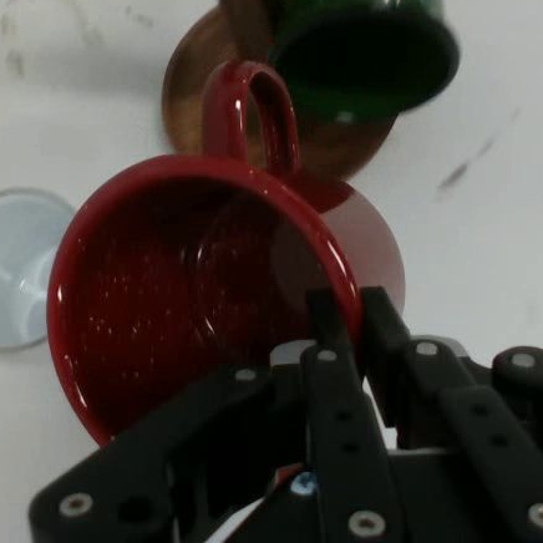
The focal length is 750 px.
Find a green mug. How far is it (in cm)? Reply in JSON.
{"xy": [365, 50], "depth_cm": 36.2}
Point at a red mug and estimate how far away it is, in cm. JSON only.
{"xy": [191, 259], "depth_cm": 26.1}
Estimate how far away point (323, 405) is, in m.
0.13
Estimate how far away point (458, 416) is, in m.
0.12
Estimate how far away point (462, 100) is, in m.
0.46
